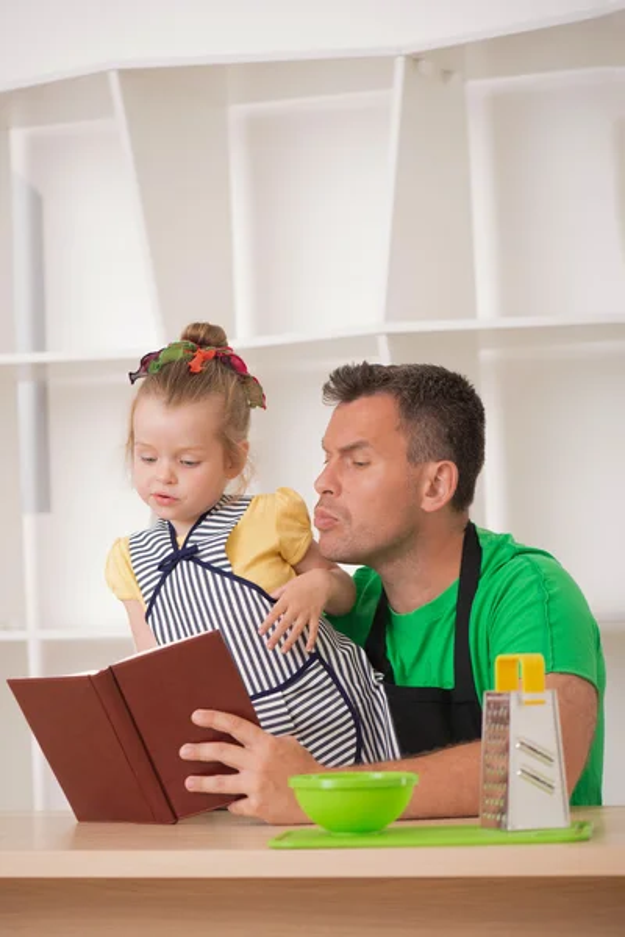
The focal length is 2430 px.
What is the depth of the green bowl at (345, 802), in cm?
290.4
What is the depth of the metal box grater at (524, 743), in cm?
290.2
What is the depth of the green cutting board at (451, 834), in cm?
287.9
